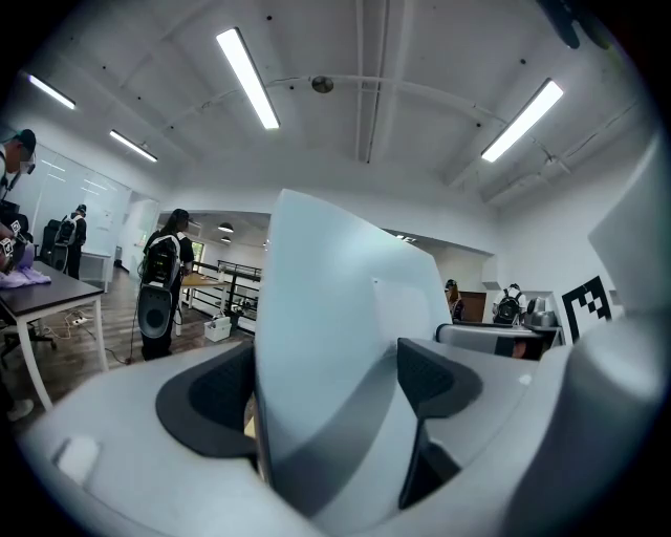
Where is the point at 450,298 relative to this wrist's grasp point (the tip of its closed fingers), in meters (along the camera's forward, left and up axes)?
(2.756, -2.509, -0.625)

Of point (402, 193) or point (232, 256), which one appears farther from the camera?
point (232, 256)

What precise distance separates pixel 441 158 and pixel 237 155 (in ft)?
14.297

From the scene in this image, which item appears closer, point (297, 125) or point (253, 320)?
point (297, 125)

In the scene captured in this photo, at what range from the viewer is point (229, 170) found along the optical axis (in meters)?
2.965

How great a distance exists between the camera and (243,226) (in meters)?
5.776

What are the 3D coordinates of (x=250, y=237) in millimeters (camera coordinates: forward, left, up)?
(5694, 3151, 1122)

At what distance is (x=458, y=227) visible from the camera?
7.999 ft

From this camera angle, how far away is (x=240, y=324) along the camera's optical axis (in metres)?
2.568

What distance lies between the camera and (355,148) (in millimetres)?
2431

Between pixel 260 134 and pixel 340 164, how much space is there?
1.749 m

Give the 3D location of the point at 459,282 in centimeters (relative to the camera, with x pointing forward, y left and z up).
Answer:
(365.1, -352.5, -44.6)

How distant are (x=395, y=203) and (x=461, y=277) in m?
2.979

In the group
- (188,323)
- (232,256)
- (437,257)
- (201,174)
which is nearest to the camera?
(188,323)

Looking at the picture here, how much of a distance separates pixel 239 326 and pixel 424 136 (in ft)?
14.791

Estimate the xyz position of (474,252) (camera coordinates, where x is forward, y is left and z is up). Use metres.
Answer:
(2.497, -2.819, 0.281)

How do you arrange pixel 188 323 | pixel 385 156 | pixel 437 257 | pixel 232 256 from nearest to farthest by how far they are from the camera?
pixel 188 323 < pixel 385 156 < pixel 437 257 < pixel 232 256

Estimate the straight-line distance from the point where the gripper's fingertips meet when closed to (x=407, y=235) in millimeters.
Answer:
2884

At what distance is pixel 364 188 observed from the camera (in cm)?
265.7

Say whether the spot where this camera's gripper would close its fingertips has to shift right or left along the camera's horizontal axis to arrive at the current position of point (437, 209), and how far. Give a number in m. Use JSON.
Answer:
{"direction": "right", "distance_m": 1.946}

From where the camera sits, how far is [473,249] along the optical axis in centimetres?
239.8

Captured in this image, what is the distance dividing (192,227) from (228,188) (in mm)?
4606

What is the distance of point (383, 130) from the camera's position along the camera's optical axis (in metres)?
1.959

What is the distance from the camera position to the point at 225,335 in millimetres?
2049

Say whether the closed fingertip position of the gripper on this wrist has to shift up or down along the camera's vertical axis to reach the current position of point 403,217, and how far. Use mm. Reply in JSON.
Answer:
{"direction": "up", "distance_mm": 902}

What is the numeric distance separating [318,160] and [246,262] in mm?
4560

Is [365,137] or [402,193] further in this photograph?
[402,193]
